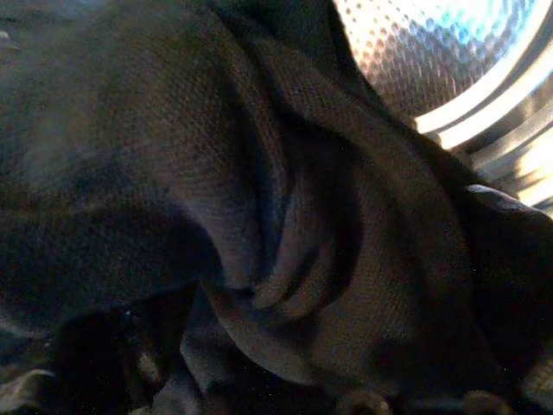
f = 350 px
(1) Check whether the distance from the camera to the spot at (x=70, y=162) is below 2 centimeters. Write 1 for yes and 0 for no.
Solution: 0
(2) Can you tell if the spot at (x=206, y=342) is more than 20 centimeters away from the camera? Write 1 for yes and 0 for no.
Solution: 0
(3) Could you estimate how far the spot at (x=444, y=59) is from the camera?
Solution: 38.0 centimeters
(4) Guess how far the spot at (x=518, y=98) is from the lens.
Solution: 35.2 centimeters
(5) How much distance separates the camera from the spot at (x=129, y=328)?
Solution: 6.3 centimeters
